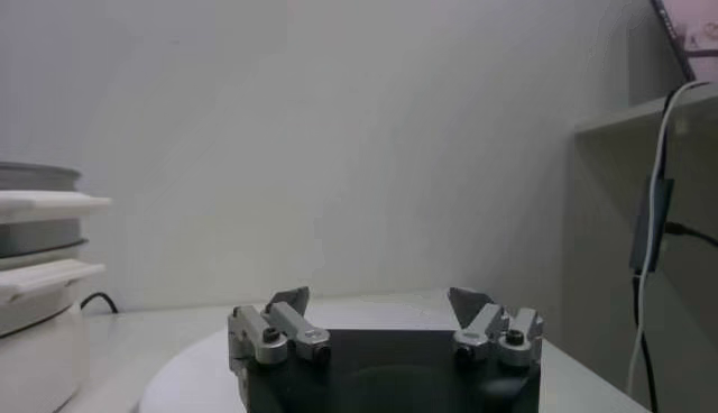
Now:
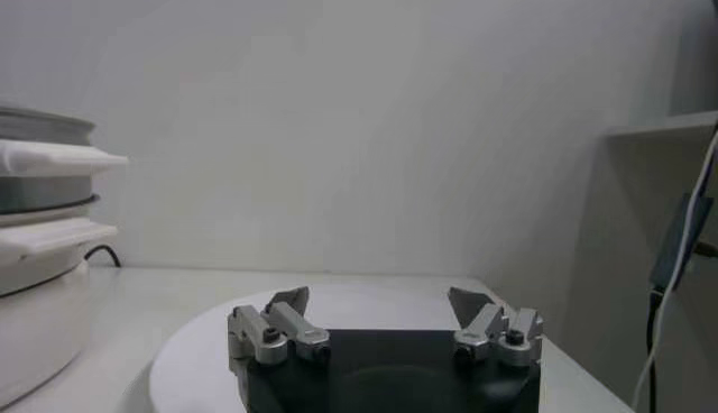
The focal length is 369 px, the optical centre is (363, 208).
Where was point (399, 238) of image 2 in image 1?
[388, 254]
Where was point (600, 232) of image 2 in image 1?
[583, 227]
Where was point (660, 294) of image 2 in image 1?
[639, 277]
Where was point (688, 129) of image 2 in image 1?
[643, 118]
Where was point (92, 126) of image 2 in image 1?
[77, 174]
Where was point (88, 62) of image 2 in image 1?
[75, 120]
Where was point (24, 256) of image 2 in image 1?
[14, 296]
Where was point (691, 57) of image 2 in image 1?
[640, 54]
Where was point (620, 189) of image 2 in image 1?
[596, 182]
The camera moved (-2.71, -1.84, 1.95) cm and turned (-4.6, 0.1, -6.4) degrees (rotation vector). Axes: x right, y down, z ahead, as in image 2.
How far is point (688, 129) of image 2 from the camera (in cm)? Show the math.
Same point in image 1: (643, 118)
Lens distortion: small
Corrected for the turn = (643, 118) rotated by (4.6, -0.1, 6.4) degrees = (658, 119)
Disparity in x = 658 - 688 = -30 px
Pixels from centre = 658 - 363 = 295 px
Depth = (focal length × move right - pixels from centre × move ahead) / disparity = (369 × (-2.71) - 295 × 1.95) / (-30) = (-999.99 - 575.25) / (-30) = -1575.24 / (-30) = 52.5 cm
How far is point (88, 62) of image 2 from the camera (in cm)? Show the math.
Same point in image 1: (75, 120)
Lens distortion: small
Corrected for the turn = (75, 120) rotated by (4.6, -0.1, 6.4) degrees = (80, 55)
Disparity in x = 80 - 88 = -8 px, too small to triangulate
Estimated depth ≈ 59.5 cm
